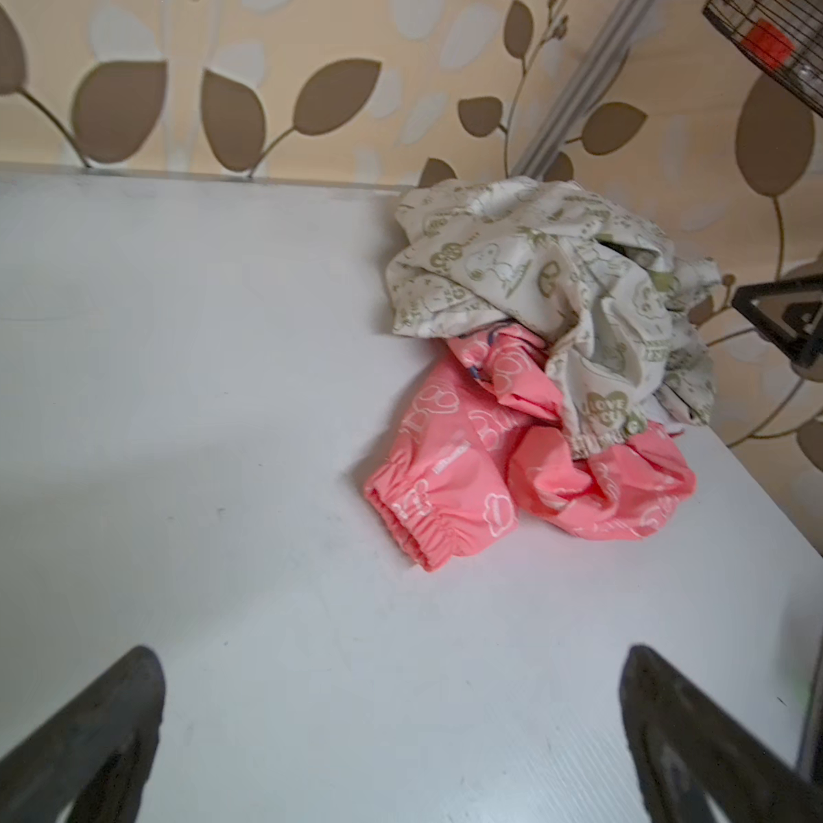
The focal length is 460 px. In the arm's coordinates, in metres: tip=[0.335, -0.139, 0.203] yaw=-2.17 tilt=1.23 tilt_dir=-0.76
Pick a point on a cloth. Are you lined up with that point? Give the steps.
Cloth: at (521, 249)
Where the gripper would land if it went straight down: (233, 777)
Gap right in the picture ≈ 0.150 m
Gap up in the picture ≈ 0.339 m
Picture right, in the arm's axes = (cos(yaw), sin(yaw)) = (cos(-2.17), sin(-2.17)) = (-0.564, -0.826)
Picture up, in the arm's axes = (-sin(yaw), cos(yaw)) = (0.826, -0.564)
Move = gap right × picture right + gap up × picture up = 0.150 × (-0.564, -0.826) + 0.339 × (0.826, -0.564) = (0.195, -0.315) m
Goal = tip + move = (0.335, -0.139) + (0.195, -0.315) = (0.530, -0.454) m
Distance to move = √(0.195² + (-0.315)²) = 0.370 m
Lined up (within 0.02 m)? 0.370 ≥ 0.02, so no
